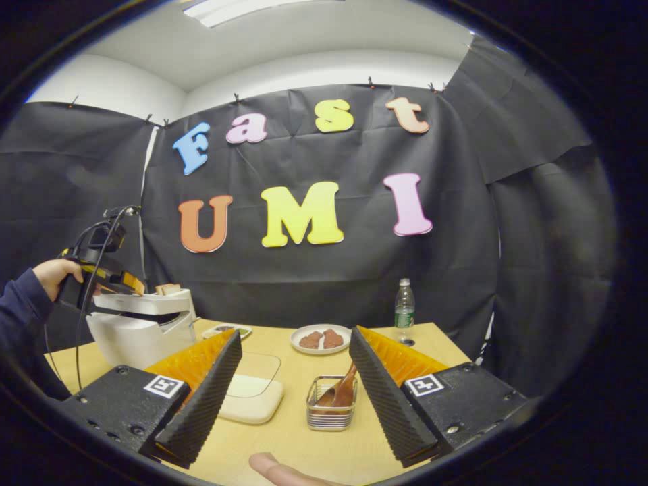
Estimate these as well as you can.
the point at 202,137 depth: 38.1 in.
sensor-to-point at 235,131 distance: 37.8 in.
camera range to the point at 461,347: 31.0 in.
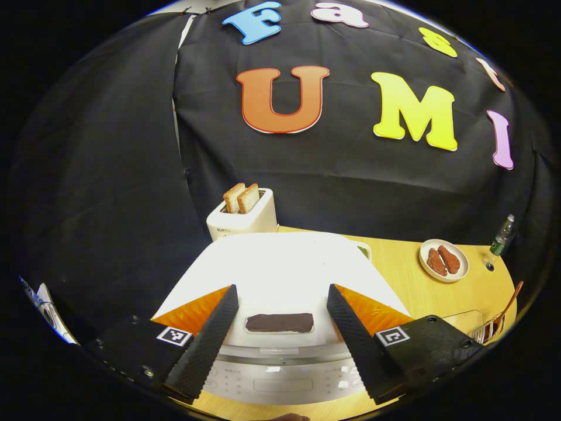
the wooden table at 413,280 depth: 14.1 in.
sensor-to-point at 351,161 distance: 22.9 in.
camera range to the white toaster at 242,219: 15.8 in.
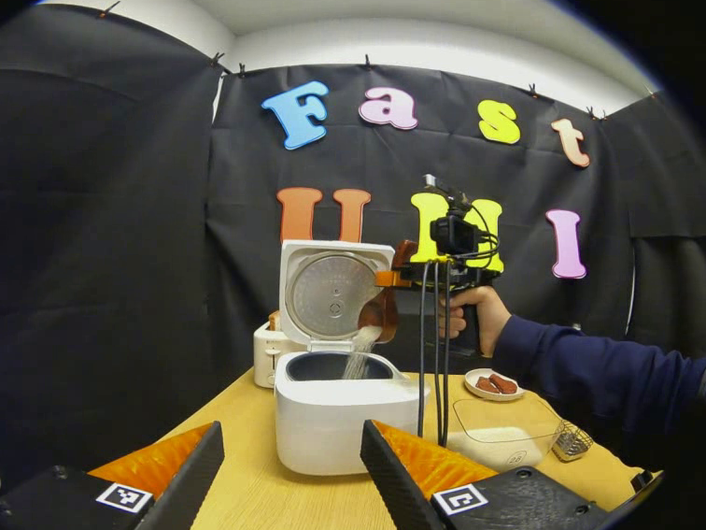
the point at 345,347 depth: 24.0 in.
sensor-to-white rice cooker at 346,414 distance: 13.2 in.
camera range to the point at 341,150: 41.6 in.
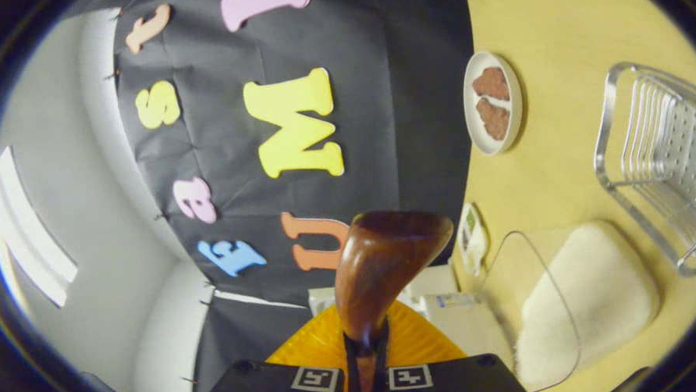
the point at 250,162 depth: 32.2 in.
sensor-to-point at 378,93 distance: 23.3 in.
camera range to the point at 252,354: 38.5 in.
